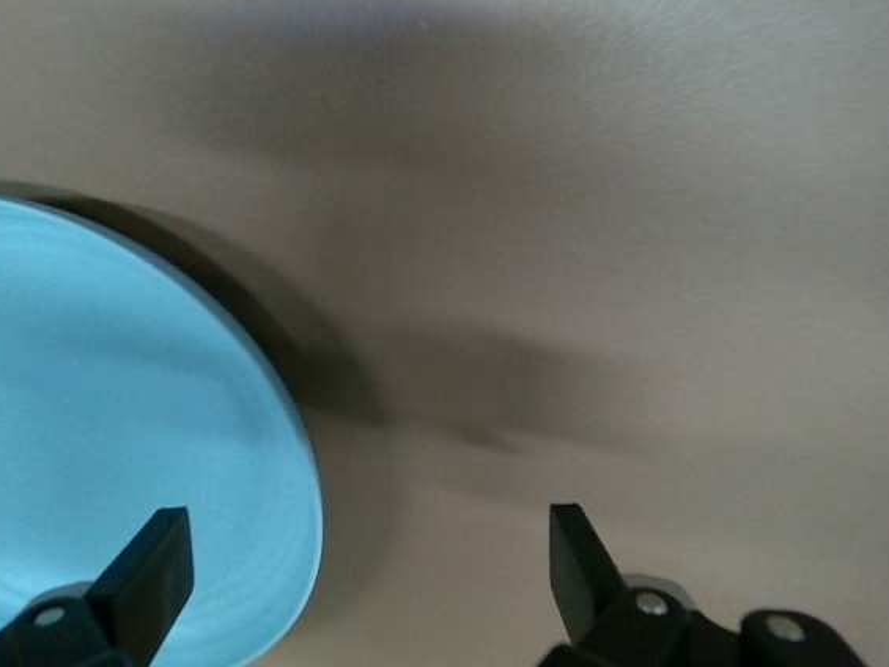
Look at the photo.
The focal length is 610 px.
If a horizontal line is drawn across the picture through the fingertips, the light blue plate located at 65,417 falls above it.
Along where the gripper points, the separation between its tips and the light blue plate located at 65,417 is 5.3 cm.
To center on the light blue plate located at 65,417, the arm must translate left.
